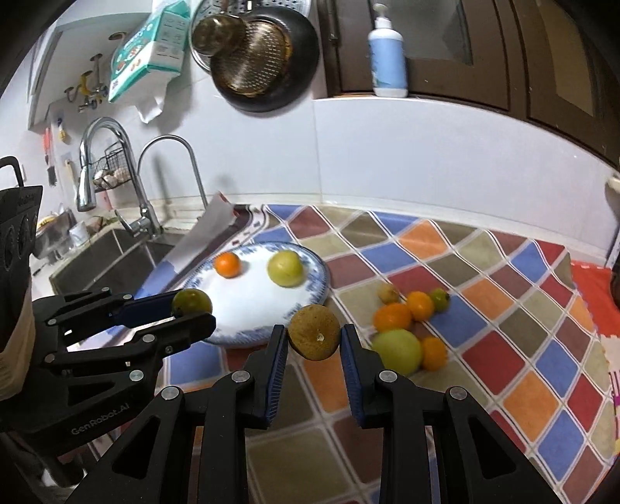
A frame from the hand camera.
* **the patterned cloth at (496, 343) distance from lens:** 21.2 centimetres
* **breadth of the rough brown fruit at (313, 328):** 2.7 centimetres
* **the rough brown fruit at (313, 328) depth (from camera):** 11.4 centimetres
